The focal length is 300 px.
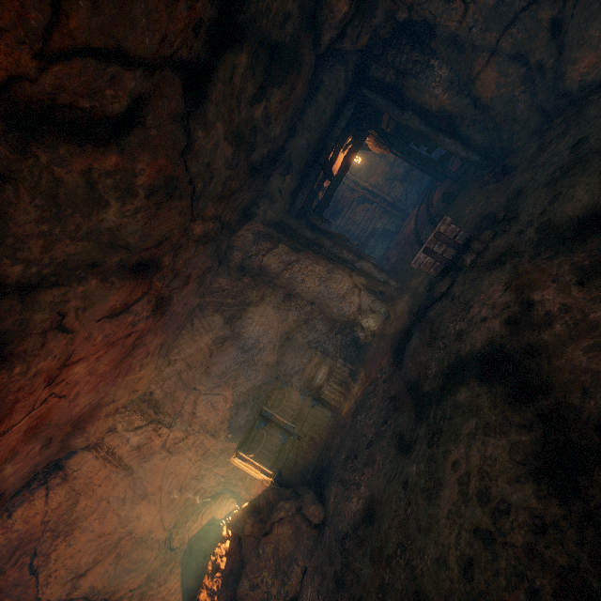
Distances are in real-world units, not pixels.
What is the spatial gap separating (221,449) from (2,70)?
10.1 meters

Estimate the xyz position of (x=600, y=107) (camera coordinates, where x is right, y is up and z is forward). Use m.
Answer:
(4.48, 2.88, 4.49)

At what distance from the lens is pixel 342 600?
368 cm

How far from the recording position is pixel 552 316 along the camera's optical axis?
121 inches

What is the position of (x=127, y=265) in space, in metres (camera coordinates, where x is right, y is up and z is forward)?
(-2.75, 0.56, 4.77)

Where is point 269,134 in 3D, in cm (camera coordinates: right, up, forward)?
(-68, 361, 654)

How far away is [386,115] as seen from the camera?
9.40 m

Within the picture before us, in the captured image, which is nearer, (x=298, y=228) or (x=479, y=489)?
(x=479, y=489)

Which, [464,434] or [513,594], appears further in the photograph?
[464,434]

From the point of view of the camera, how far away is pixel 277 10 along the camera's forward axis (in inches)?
179

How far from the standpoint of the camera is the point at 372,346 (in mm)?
8602

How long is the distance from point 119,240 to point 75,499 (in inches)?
255

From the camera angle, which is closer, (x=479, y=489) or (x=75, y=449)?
(x=479, y=489)

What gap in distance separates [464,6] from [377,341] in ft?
25.2

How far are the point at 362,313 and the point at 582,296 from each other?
20.8ft

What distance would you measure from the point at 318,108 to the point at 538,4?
185 inches

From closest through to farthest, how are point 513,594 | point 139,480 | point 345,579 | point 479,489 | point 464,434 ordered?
1. point 513,594
2. point 479,489
3. point 464,434
4. point 345,579
5. point 139,480

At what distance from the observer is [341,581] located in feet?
12.8

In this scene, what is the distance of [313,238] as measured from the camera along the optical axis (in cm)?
962

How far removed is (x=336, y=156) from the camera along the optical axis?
1101cm

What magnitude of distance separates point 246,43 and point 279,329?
7524 millimetres

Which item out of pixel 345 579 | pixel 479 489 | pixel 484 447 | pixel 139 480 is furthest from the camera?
pixel 139 480

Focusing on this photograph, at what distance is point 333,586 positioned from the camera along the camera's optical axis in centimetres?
402
